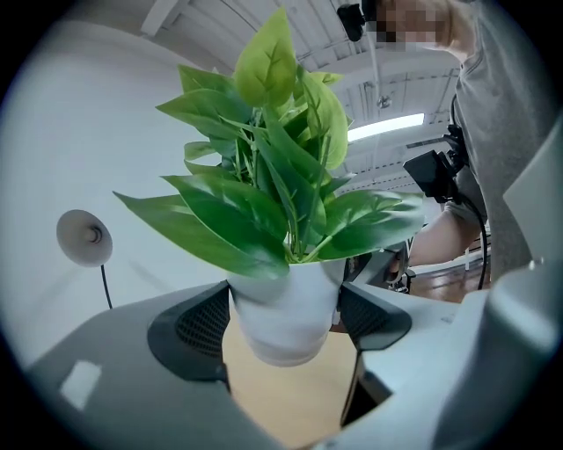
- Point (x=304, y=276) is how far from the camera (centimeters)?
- 6.3cm.
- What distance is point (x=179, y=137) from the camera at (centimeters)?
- 60.0cm.
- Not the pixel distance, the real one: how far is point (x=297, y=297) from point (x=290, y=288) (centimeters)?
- 0.7cm.
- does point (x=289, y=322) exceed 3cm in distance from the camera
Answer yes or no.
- Yes.
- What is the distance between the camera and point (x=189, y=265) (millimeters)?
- 594mm.
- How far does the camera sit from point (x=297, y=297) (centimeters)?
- 6.4cm.
